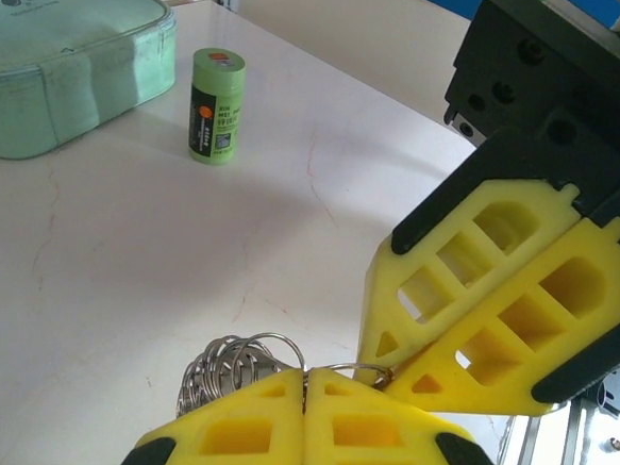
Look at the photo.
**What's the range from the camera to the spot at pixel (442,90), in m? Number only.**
0.708

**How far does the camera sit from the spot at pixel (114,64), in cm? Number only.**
41.9

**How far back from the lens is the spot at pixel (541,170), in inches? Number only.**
3.5

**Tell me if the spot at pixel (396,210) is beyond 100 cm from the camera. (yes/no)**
No

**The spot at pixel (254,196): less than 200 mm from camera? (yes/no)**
No

